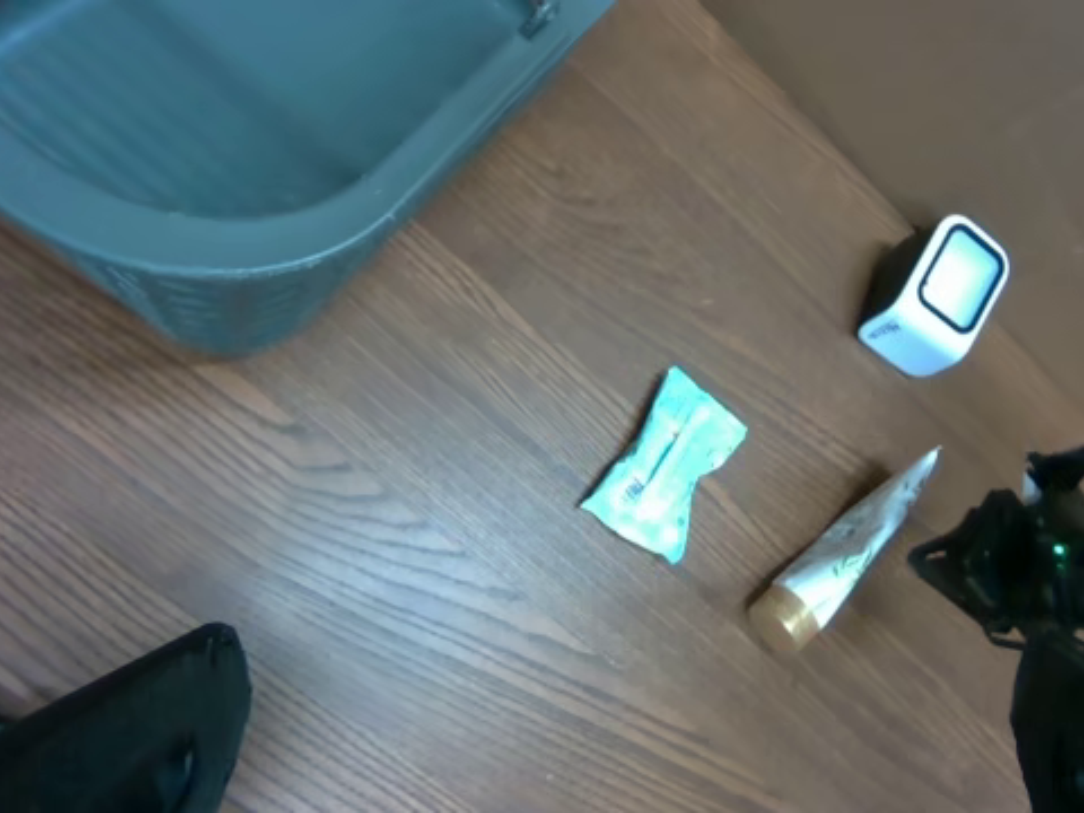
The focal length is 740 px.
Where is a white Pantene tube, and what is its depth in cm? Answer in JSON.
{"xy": [807, 595], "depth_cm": 55.3}
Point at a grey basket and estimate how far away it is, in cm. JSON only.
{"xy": [208, 138], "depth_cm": 47.4}
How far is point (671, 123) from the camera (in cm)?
64.5
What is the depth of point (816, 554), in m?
0.588
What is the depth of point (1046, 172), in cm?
64.6
